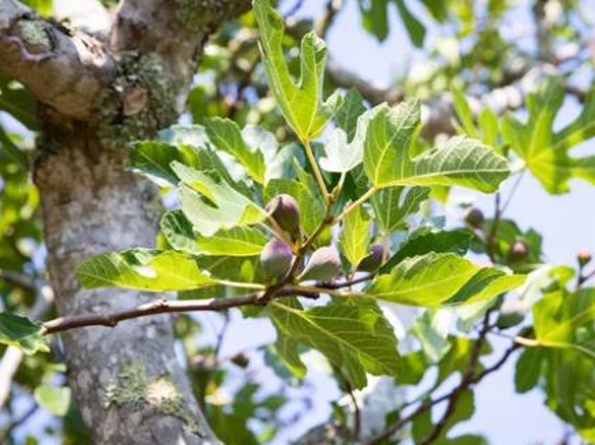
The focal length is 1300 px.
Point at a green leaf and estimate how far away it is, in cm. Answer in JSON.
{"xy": [428, 164], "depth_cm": 119.5}
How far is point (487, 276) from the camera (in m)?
1.211
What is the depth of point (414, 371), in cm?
175.5
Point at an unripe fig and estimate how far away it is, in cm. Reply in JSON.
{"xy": [322, 265], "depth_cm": 120.1}
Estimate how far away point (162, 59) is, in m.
1.633
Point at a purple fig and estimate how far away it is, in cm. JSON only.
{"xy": [275, 260], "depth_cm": 117.7}
